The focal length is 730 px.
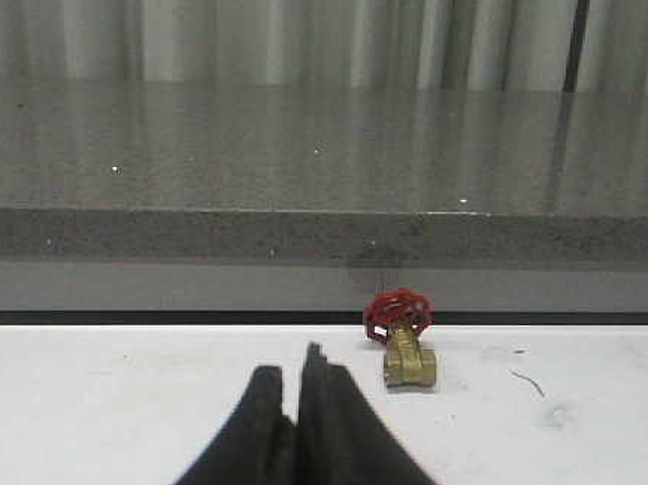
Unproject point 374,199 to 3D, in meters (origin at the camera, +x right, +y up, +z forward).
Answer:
(0.040, 0.035, 0.594)

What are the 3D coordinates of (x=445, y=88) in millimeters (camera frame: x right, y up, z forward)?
(200, 252, 1213)

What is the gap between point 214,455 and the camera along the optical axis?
0.088 meters

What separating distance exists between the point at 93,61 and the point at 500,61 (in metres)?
0.645

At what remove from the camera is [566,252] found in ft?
1.902

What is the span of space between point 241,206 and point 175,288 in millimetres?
85

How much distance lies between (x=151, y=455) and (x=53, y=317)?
204mm

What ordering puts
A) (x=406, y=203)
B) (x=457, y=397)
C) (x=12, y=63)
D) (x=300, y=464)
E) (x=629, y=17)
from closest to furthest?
(x=300, y=464) → (x=457, y=397) → (x=406, y=203) → (x=12, y=63) → (x=629, y=17)

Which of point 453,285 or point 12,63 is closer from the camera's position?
point 453,285

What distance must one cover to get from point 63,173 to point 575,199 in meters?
0.433

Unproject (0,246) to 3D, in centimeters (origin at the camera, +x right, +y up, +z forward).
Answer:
(-24.4, -0.3, 54.9)

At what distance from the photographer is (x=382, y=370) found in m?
0.514

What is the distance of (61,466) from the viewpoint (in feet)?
1.334

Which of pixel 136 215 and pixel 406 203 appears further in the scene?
pixel 406 203

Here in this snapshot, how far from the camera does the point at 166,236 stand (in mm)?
556

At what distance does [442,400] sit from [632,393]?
0.437 feet

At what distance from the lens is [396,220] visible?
566mm

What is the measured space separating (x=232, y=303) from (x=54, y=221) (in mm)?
149

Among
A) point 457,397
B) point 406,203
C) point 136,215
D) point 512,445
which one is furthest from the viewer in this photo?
point 406,203

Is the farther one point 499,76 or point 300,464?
point 499,76

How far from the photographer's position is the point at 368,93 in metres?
1.107

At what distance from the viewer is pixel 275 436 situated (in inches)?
3.81

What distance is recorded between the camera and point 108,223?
1.798 feet
